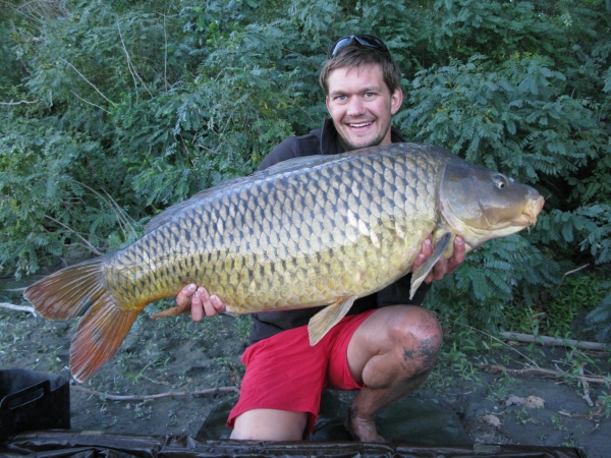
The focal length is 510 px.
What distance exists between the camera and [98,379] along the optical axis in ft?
7.32

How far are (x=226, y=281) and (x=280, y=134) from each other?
1491mm

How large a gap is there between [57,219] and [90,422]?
182 cm

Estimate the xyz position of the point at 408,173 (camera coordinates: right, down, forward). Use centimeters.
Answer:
(28, -15, 140)

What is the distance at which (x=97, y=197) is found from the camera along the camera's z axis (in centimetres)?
354

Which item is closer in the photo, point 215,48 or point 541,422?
point 541,422

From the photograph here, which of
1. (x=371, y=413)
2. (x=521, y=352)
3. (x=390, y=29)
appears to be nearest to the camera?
(x=371, y=413)

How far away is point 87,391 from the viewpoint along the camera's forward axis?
2100 millimetres

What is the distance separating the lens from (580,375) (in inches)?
85.7

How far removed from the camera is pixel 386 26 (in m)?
3.49

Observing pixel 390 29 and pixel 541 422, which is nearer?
pixel 541 422

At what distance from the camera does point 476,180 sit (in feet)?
4.73

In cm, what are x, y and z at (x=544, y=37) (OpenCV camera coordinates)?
(164, -132, 353)

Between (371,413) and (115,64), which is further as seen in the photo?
(115,64)

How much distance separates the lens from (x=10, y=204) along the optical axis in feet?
9.77

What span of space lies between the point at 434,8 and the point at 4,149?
9.78 feet

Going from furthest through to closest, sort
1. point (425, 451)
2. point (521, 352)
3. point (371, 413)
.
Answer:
point (521, 352) > point (371, 413) > point (425, 451)

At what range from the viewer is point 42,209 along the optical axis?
125 inches

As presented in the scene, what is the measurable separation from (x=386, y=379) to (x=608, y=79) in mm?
2305

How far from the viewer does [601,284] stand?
9.27ft

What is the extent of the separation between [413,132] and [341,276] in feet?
5.84

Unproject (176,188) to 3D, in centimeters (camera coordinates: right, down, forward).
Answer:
(-75, -23, 299)

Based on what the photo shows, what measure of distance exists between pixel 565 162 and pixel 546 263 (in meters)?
0.57
